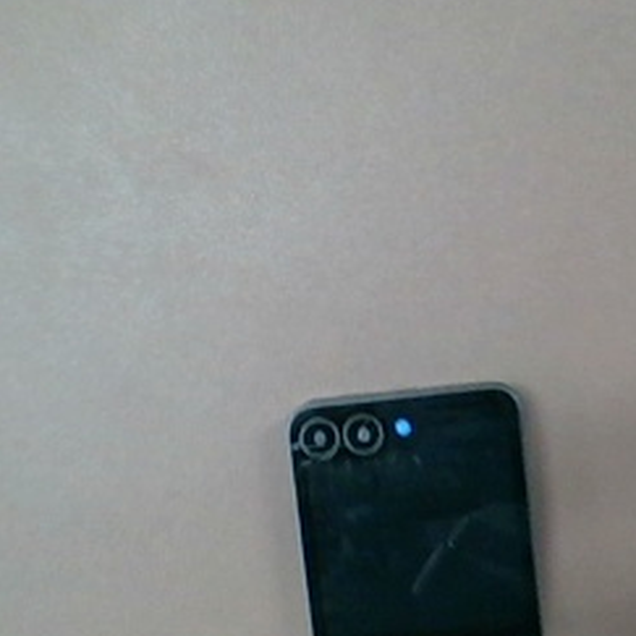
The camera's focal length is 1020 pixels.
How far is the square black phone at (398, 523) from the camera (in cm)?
32.2
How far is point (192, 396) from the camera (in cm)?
31.8
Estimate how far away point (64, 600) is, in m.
0.33
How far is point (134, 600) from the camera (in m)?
0.33
